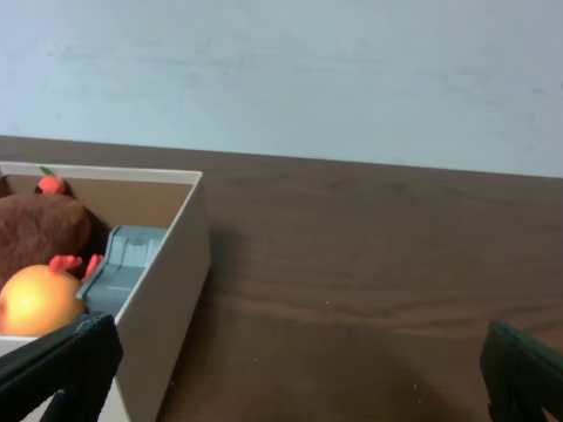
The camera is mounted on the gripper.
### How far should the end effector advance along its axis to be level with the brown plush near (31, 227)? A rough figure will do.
~0.17 metres

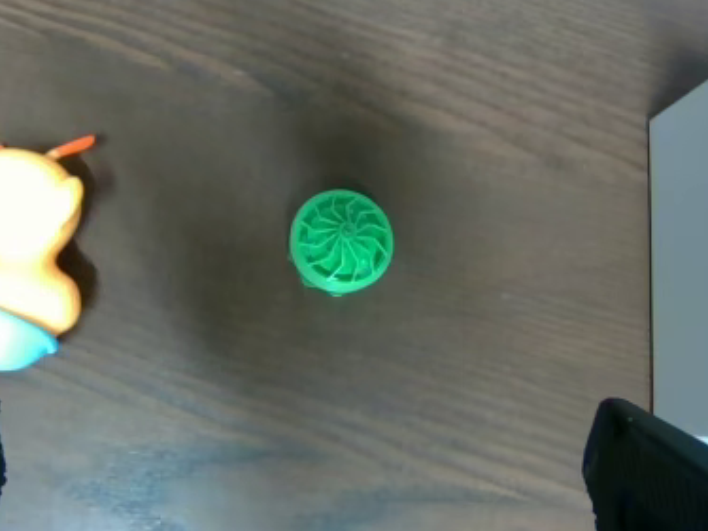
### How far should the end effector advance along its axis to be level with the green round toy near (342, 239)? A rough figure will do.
~0.19 metres

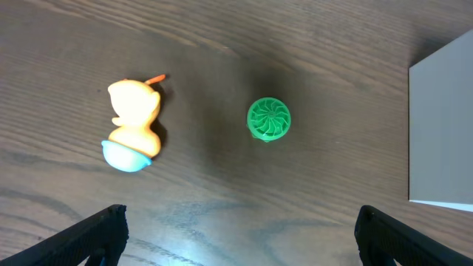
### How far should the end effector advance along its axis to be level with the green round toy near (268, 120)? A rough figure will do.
~0.19 metres

